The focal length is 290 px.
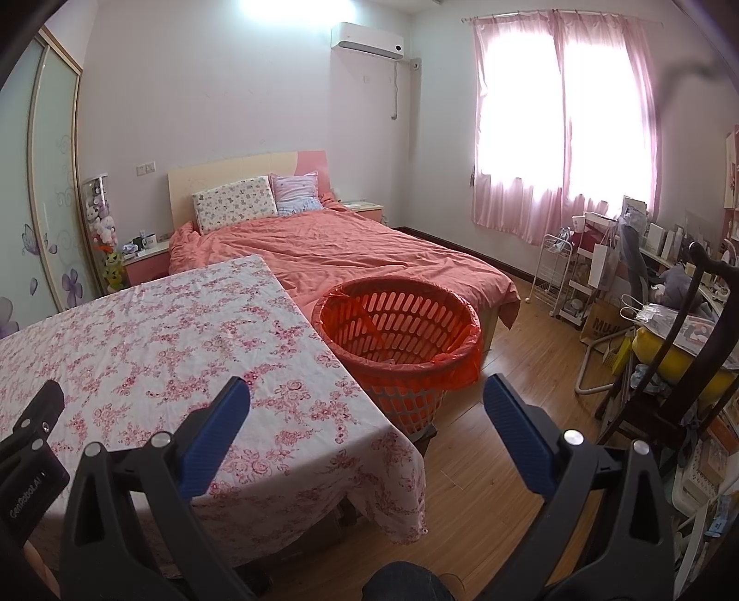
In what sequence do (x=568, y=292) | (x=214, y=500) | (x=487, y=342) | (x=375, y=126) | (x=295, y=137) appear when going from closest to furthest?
(x=214, y=500)
(x=487, y=342)
(x=568, y=292)
(x=295, y=137)
(x=375, y=126)

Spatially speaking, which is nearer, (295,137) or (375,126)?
(295,137)

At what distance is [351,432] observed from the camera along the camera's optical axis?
25.9cm

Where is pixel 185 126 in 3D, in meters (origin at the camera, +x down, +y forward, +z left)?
(-1.475, 1.674, 1.526)

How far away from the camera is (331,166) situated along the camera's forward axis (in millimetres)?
2660

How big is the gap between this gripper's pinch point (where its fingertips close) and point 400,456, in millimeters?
206

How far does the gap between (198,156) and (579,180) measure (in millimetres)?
3141

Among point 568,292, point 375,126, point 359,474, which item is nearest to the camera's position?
point 359,474

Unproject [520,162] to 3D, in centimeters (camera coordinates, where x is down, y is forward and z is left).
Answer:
(-123.2, 202.3, -134.6)

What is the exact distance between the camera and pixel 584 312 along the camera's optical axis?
1628mm

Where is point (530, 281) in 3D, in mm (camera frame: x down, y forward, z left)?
(-196, 2334, -1521)

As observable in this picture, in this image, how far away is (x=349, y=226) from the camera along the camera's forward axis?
1.930 metres

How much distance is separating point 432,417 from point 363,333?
230 millimetres

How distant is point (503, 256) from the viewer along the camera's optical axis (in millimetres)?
2536

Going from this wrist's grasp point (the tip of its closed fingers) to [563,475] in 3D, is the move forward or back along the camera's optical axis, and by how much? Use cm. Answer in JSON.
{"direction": "back", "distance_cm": 7.8}

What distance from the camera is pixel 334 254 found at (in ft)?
4.856

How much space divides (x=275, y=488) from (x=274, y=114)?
276.9 centimetres

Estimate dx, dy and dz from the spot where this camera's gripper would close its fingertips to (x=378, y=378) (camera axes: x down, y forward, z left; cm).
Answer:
(6.3, 23.2, -1.2)

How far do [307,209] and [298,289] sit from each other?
1456mm

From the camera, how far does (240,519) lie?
20.5cm

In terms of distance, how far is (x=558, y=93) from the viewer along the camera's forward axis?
1.435 meters

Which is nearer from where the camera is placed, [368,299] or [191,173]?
[368,299]

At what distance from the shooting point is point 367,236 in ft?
5.723

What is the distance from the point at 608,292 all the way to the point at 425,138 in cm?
250.6

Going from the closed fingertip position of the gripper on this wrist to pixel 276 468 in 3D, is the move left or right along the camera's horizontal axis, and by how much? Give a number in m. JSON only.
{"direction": "left", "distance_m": 0.084}

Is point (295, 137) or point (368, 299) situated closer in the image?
point (368, 299)

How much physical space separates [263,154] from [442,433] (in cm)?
248.5
